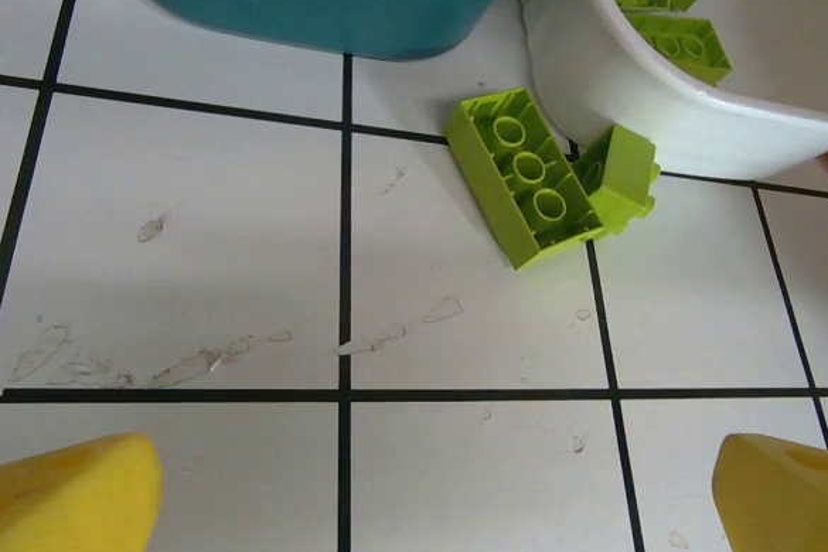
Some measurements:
(1) Using the camera on my hand, how far up or down is the white tray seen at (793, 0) from where I point? I need it in centimeters. Just the number. Use signs: + is down.
Solution: -6.4
(2) Tell me the sideways distance I'd have to cover to line up with the white tray. I need it in centimeters. Just the number. Positive means right.
Solution: 18.5
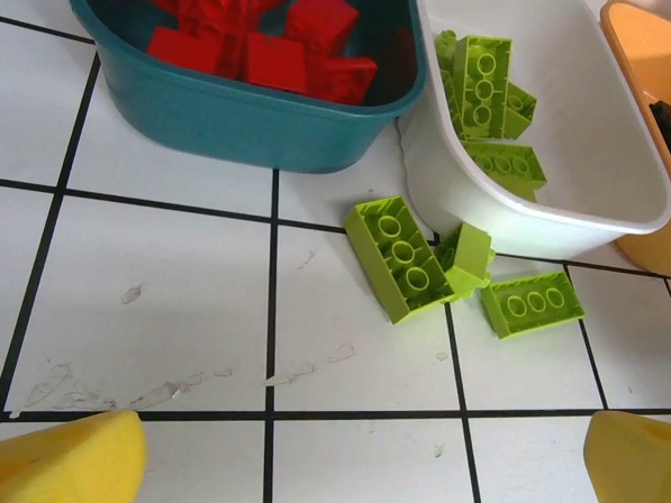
(3) Using the camera on my hand, how far up or down is the dark teal tray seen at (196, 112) from where I point? I need it in centimeters. Just the number. Use signs: + is down.
Solution: -4.8
(4) Tell me the sideways distance I'd have to cover to line up with the dark teal tray. I need it in centimeters. Just the number. Positive means right.
Solution: -7.4
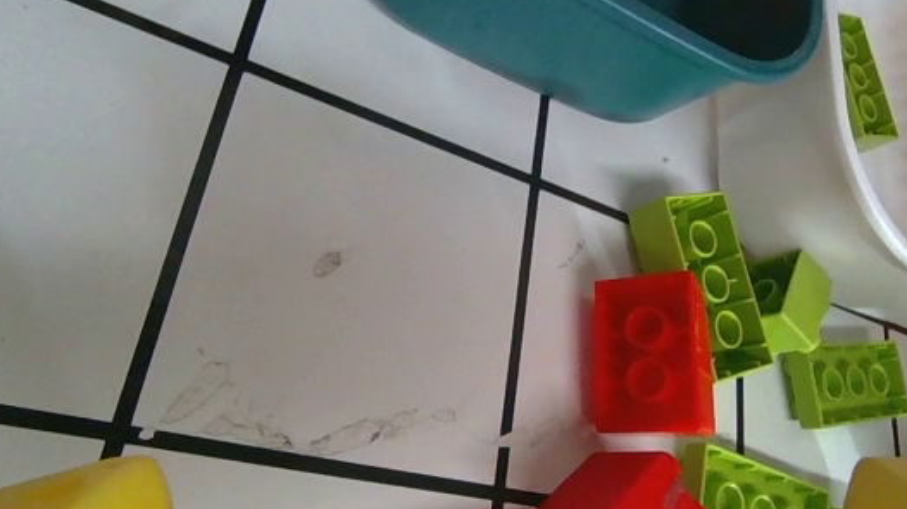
(5) Using the camera on my hand, how far up or down is the dark teal plastic tray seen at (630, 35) from where I point? I need it in centimeters. Just the number. Positive means down.
Solution: -4.0
(6) Tell me the sideways distance I'd have to cover to line up with the dark teal plastic tray. I need it in centimeters. Just the number. Use signs: + is right.
Solution: 3.5
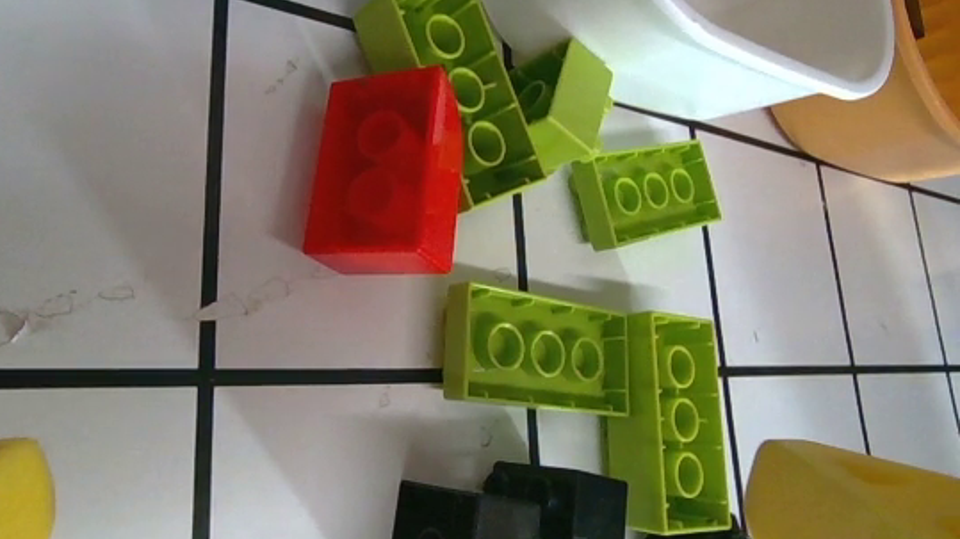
(7) Using the camera on my hand, how far up or down is the red lego from where I point? I need it in centimeters. Just the number. Use signs: + is down.
Solution: -0.6
(8) Tell me the sideways distance I'd have to cover to line up with the red lego. I need it in centimeters. Just the number. Use signs: + is right.
Solution: -0.2
